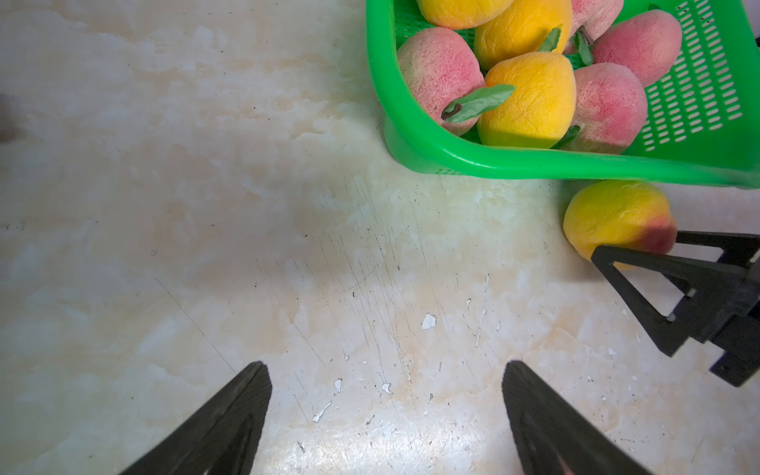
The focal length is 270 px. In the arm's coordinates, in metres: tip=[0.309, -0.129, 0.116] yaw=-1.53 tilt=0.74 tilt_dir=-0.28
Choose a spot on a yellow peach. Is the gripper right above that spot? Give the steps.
Yellow peach: at (612, 213)
Spot straight below the gripper: (342, 335)
Gap right in the image ≈ 0.216 m
Gap up in the image ≈ 0.089 m
Image right, in the arm's axes = (cos(yaw), sin(yaw)) = (cos(-1.53), sin(-1.53)) = (0.041, -0.999)
Image up, in the arm's axes = (-sin(yaw), cos(yaw)) = (0.999, 0.041)
Move = gap right × image right + gap up × image up = 0.216 × (0.041, -0.999) + 0.089 × (0.999, 0.041) = (0.098, -0.212) m
New position = tip + move = (0.309, -0.129) + (0.098, -0.212) = (0.407, -0.341) m
Distance to move = √(0.098² + (-0.212)²) = 0.234 m
Lined up (within 0.02 m)? 0.234 ≥ 0.02, so no
